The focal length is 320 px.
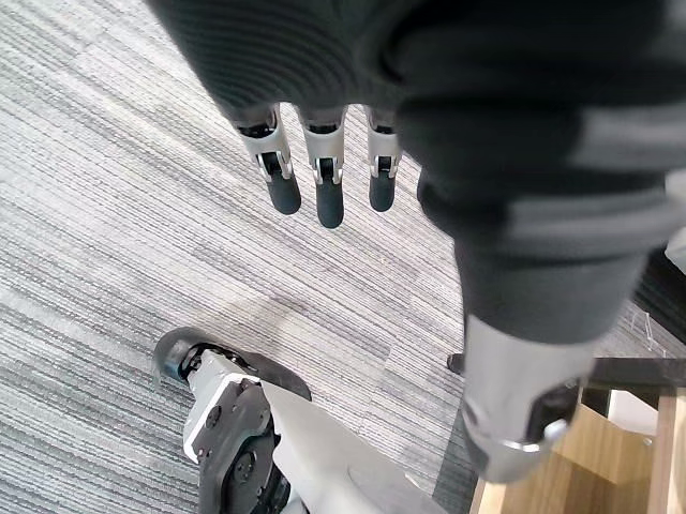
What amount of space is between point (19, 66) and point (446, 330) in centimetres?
65.1

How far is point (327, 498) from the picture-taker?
0.271 feet

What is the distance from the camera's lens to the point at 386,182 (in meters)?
0.157

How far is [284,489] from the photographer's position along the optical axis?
99 millimetres

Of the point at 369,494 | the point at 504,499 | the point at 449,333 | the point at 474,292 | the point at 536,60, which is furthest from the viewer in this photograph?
the point at 449,333

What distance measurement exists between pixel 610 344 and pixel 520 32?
73.6 cm

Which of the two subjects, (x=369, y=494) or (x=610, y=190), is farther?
(x=369, y=494)

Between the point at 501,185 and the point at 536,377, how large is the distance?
4.0cm

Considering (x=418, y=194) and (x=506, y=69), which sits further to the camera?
(x=418, y=194)

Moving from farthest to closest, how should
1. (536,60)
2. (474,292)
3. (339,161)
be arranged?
(339,161)
(474,292)
(536,60)

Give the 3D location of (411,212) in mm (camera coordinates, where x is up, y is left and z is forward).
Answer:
(87, -95, 523)

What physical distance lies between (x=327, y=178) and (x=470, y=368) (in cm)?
10.5

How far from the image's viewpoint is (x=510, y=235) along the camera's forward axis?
49mm

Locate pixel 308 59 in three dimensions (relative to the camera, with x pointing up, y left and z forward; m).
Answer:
(0.040, 0.009, 0.062)

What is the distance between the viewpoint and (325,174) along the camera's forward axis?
145 mm

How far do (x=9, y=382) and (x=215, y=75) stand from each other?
43.4 cm

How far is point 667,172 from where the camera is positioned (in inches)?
1.65

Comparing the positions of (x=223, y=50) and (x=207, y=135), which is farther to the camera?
(x=207, y=135)

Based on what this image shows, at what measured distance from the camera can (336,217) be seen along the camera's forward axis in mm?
166

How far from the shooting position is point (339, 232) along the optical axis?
475 millimetres

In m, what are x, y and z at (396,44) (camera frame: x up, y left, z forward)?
(0.031, -0.006, 0.045)

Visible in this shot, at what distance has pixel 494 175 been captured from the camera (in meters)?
0.047
